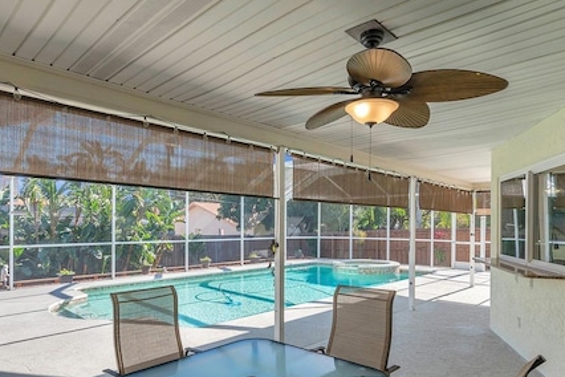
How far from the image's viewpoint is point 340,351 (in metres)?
2.64

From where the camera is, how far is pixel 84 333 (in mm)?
4904

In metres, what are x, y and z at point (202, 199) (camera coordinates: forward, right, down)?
(15.59, -3.30, 0.52)

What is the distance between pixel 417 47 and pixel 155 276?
33.1 ft

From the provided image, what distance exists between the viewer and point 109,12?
6.59ft

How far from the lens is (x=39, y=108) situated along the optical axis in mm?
2607

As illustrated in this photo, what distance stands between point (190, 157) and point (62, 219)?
8655 mm

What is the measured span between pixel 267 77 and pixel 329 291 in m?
8.10

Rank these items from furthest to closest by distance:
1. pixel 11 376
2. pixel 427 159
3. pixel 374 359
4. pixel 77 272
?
pixel 77 272 > pixel 427 159 > pixel 11 376 > pixel 374 359

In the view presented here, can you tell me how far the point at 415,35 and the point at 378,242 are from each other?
12777mm

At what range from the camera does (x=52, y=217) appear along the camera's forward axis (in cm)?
1018

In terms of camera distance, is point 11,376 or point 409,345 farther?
point 409,345

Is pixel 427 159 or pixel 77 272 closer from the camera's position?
pixel 427 159

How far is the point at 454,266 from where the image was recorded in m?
12.5

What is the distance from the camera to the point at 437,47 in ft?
7.75

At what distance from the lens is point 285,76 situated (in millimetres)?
2812

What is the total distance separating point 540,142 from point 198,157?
11.2 ft

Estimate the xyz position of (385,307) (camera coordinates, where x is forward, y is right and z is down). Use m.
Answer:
(2.51, 0.70, 0.81)

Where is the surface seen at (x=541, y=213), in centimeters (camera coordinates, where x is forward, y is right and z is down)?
(406, 276, 28)

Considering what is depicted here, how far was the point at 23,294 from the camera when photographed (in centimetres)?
781

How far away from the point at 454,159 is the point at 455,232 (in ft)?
23.7

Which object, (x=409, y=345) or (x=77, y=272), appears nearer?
(x=409, y=345)

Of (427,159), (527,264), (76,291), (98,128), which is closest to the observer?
(98,128)
